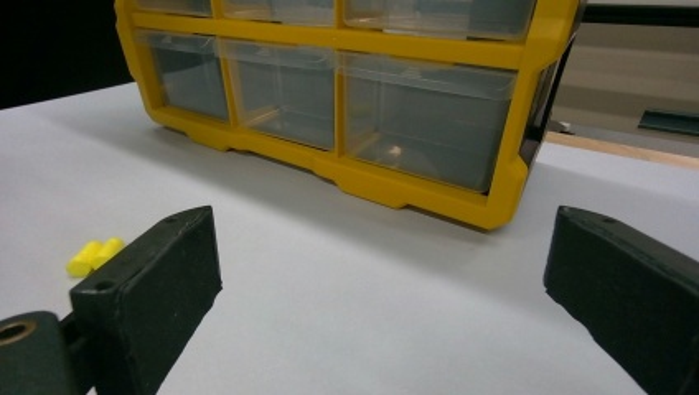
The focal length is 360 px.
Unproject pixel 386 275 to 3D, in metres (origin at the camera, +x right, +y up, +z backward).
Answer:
(0.022, -0.046, -0.209)

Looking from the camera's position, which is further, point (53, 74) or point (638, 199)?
point (53, 74)

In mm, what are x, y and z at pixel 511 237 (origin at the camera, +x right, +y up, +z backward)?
(109, -27, -239)

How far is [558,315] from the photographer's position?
18.3cm

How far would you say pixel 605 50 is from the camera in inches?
42.59

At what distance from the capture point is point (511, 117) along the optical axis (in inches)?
7.88

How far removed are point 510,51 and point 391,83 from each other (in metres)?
0.07

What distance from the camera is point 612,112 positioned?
1.14m

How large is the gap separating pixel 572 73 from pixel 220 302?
4.352 ft

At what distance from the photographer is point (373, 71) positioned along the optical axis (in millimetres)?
228

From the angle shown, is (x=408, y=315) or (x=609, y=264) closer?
(x=609, y=264)

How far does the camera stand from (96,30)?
118.8 centimetres

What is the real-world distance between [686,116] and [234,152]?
1.33 metres

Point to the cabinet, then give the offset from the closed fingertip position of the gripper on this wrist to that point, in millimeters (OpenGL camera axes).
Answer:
(347,91), offset (-10, 83, -147)

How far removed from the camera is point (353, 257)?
222 mm

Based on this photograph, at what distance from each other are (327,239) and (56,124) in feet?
1.29

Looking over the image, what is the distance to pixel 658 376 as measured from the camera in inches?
2.61

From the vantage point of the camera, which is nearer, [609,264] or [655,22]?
[609,264]
